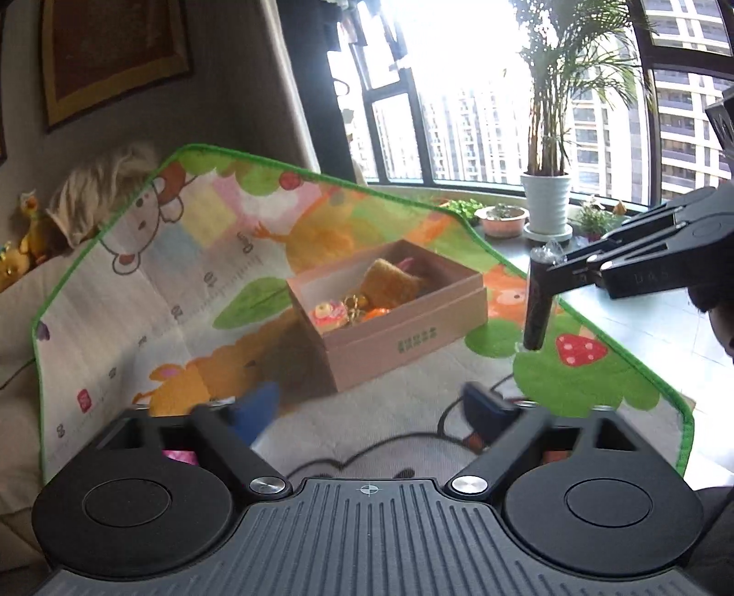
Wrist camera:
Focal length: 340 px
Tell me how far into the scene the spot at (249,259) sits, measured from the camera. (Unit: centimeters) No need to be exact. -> 64 centimeters
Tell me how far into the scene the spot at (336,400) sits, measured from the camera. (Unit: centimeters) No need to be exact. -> 34 centimeters
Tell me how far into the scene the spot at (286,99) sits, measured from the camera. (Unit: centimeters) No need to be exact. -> 83 centimeters
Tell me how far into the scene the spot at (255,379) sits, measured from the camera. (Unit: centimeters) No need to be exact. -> 39 centimeters
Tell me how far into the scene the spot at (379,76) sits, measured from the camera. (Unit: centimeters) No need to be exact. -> 272 centimeters
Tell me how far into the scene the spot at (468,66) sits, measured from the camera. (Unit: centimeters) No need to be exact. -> 209 centimeters
